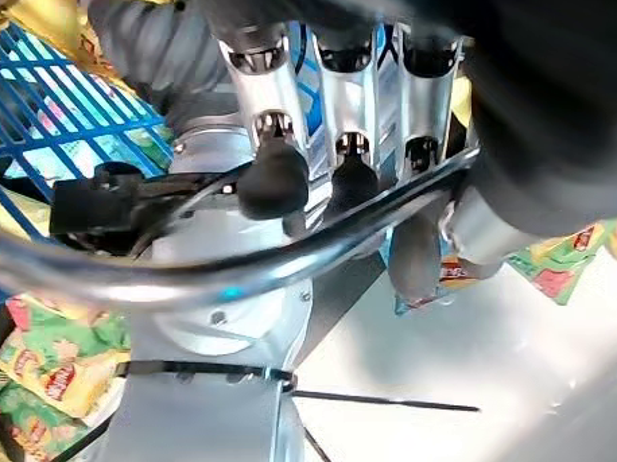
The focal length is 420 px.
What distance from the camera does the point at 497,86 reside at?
6.3cm

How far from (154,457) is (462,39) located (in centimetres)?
18.1

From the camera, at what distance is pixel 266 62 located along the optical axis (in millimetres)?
120

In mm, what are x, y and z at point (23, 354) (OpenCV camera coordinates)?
(-529, 235, 845)

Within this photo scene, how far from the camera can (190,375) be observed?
0.191 meters

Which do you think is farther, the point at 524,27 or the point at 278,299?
the point at 278,299

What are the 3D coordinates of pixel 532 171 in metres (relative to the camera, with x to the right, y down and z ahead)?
(0.037, -0.010, 0.068)

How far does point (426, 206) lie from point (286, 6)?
60 mm

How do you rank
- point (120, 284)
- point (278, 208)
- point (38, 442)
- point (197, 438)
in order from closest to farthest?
point (120, 284), point (278, 208), point (197, 438), point (38, 442)

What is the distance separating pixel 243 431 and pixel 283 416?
0.019 m

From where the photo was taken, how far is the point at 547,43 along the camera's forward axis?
0.052 meters

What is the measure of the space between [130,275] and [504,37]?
0.068 meters

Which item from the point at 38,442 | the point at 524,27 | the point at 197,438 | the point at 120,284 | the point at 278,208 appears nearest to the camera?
the point at 524,27

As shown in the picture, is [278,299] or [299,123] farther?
[278,299]

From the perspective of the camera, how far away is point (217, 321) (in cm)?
19.2

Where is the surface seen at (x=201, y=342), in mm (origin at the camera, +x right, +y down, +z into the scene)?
(-48, 51, 194)

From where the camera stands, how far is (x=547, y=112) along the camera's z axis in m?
0.058

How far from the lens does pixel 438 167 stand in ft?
0.347

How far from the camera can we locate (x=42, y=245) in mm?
73

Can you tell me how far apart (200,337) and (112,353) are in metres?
0.761

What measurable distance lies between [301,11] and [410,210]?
0.052 m

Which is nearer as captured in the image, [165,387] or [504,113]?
[504,113]

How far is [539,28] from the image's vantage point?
0.051 m
